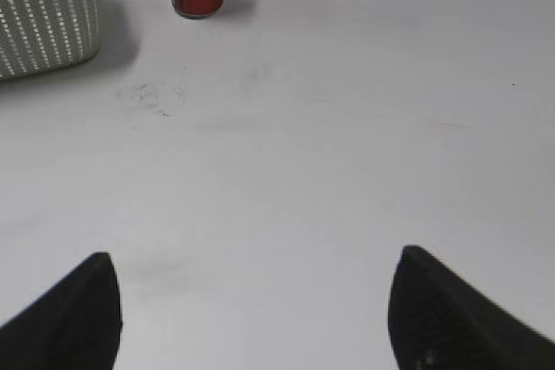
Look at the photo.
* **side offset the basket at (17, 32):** Left: 19.4 cm.
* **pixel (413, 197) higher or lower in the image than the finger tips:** Higher.
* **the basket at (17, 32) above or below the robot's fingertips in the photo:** Above.
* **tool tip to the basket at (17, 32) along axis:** 35.6 cm.
